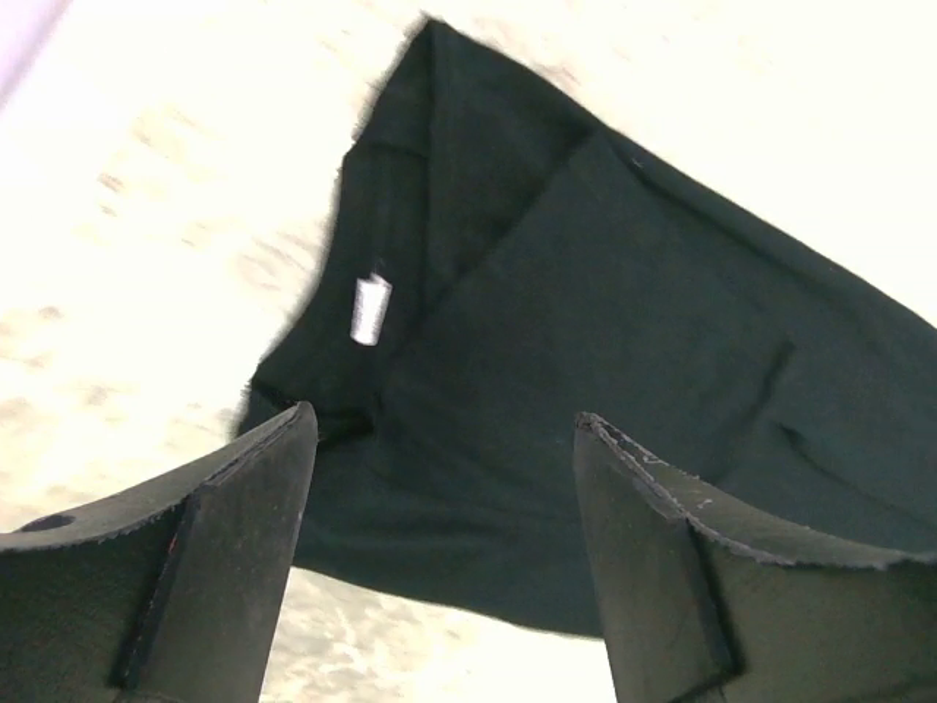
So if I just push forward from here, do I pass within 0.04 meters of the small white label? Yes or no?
no

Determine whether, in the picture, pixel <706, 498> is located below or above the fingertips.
below

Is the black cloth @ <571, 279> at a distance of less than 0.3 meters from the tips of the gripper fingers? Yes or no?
yes

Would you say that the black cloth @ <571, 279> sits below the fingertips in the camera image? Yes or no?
no

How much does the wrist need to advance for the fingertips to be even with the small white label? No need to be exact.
0.13 meters

